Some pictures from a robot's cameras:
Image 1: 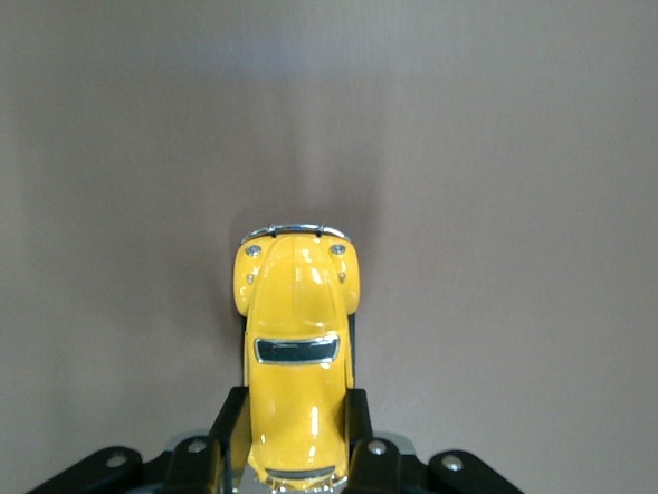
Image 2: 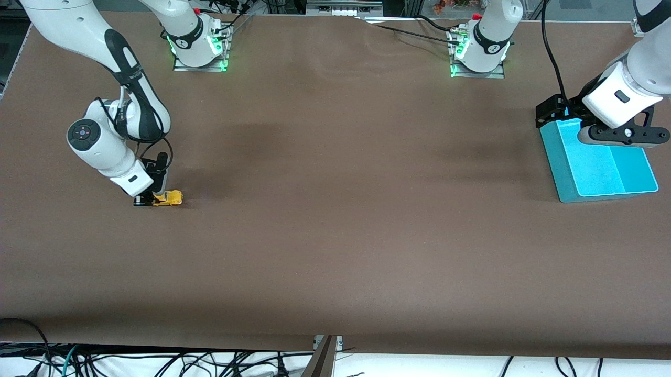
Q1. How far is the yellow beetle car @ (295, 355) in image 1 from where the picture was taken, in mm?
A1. 145 mm

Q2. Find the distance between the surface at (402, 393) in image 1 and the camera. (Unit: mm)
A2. 182 mm

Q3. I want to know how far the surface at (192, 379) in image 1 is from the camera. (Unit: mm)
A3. 173 mm

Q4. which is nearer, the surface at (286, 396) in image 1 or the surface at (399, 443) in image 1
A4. the surface at (286, 396) in image 1

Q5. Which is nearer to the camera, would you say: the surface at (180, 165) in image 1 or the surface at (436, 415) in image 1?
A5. the surface at (180, 165) in image 1

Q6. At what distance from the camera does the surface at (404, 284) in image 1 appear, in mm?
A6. 174 mm

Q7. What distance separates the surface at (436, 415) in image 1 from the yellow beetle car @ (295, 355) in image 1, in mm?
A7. 79 mm

